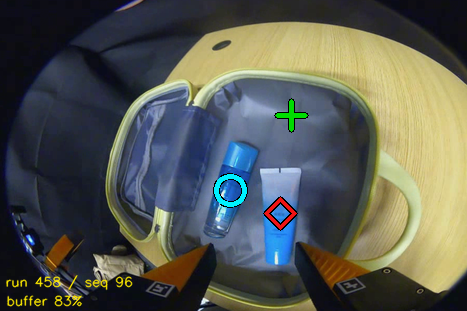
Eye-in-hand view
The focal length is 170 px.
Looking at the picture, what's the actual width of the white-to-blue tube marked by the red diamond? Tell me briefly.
Approximately 40 millimeters.
